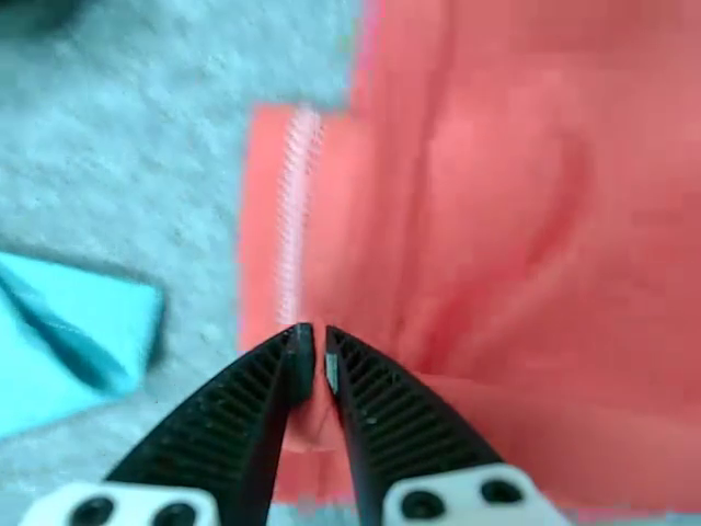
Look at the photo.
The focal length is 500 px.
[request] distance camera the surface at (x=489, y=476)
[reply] 77 mm
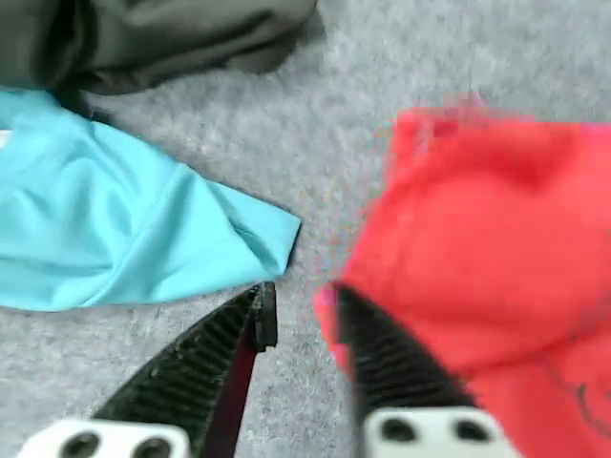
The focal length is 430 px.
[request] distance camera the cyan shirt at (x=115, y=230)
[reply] 183 mm
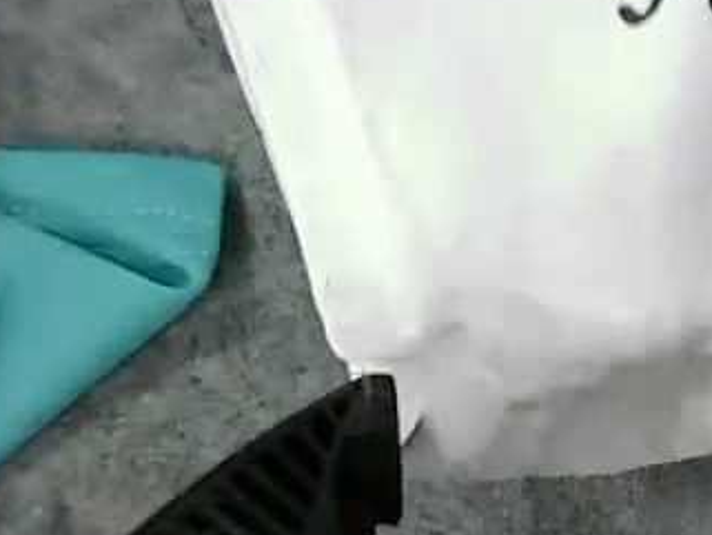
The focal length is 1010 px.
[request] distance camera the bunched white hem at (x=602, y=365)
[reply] 152 mm
